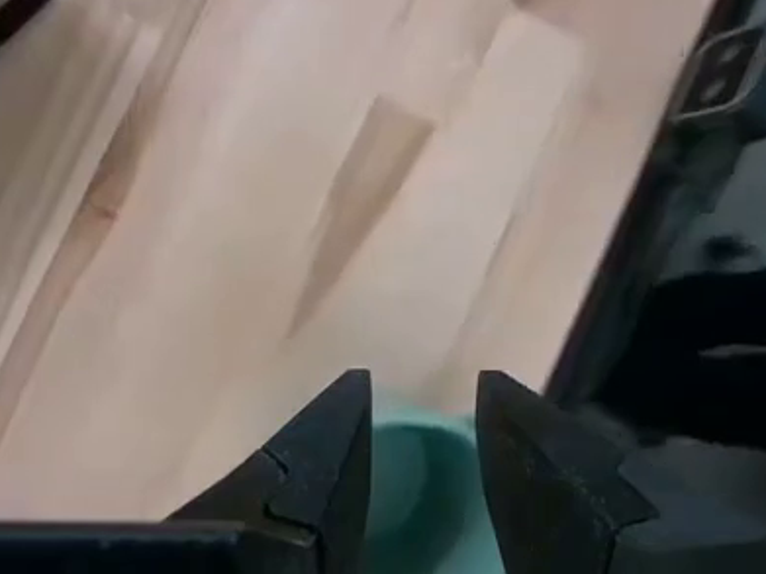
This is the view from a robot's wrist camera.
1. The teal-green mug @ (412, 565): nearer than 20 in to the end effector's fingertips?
yes
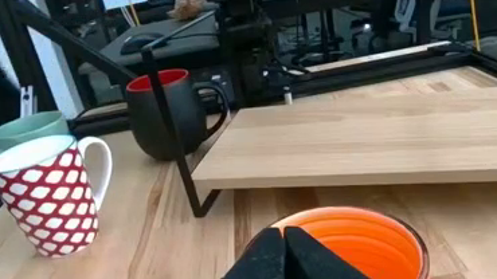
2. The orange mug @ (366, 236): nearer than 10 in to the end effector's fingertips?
yes
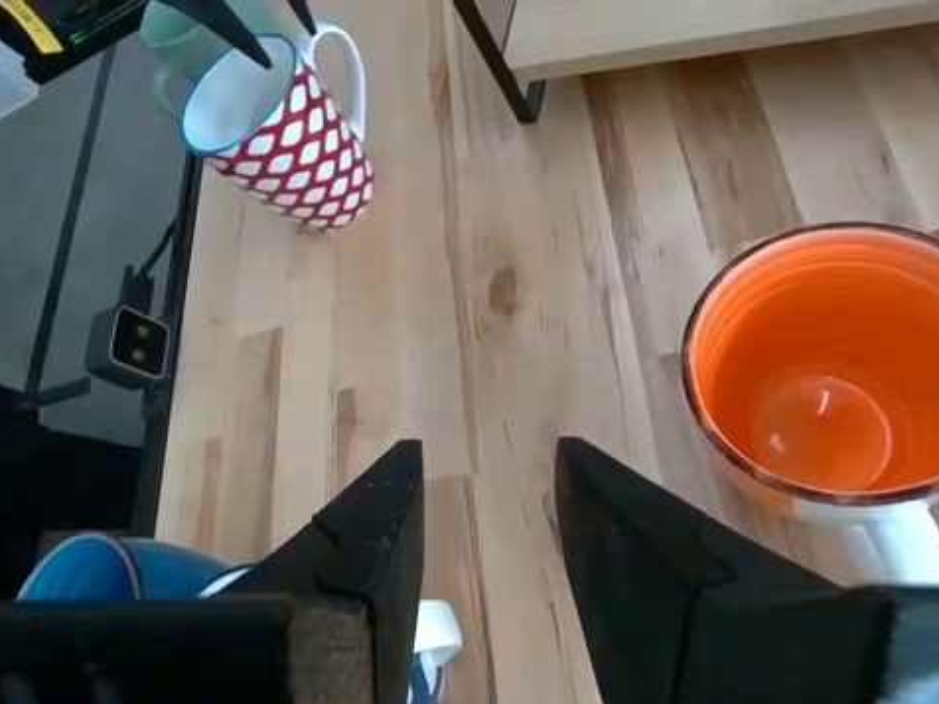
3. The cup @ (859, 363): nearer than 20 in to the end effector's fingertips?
yes
